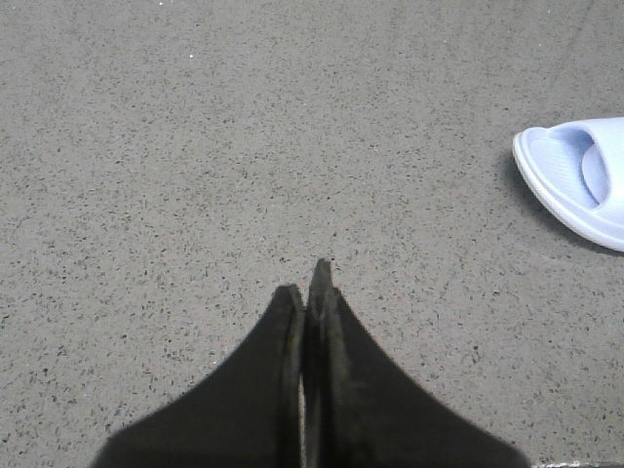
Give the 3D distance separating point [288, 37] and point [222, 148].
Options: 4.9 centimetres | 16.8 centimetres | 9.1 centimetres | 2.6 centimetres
16.8 centimetres

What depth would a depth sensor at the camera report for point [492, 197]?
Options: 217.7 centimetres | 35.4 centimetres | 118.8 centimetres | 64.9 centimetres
35.4 centimetres

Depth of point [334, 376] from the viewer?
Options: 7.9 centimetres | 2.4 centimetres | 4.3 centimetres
7.9 centimetres

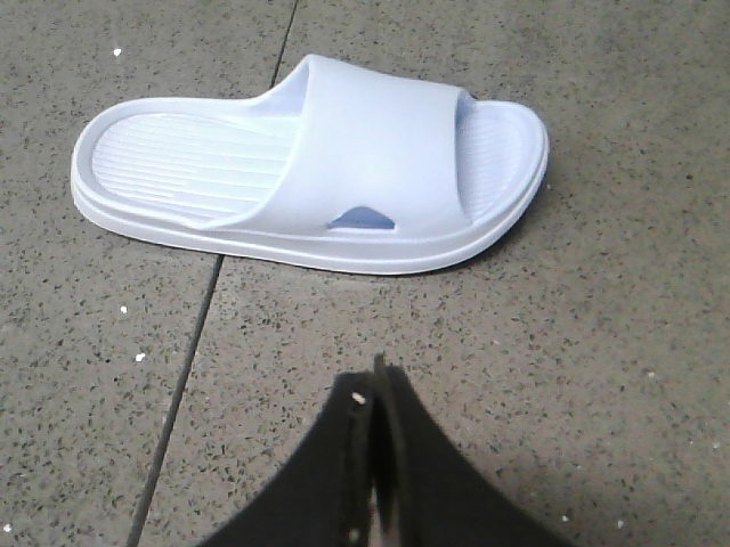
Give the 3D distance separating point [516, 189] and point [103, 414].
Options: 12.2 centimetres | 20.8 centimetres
20.8 centimetres

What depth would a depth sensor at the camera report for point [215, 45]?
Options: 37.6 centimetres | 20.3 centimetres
37.6 centimetres

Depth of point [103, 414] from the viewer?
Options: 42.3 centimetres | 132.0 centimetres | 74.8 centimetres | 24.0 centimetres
24.0 centimetres

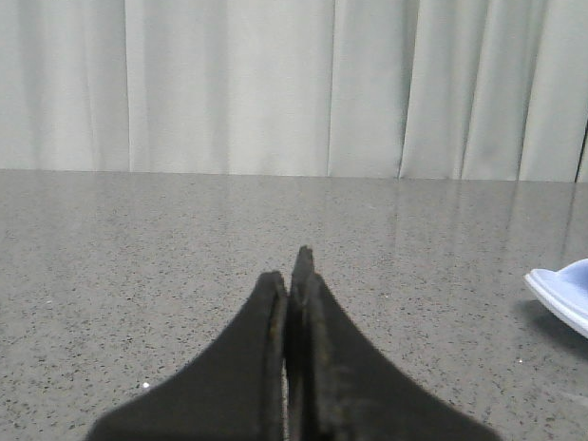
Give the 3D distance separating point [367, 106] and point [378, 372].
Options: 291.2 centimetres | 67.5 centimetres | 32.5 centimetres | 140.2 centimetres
67.5 centimetres

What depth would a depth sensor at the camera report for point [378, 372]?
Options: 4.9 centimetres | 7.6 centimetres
7.6 centimetres

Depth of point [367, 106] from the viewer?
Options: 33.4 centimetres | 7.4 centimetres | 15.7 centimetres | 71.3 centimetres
71.3 centimetres

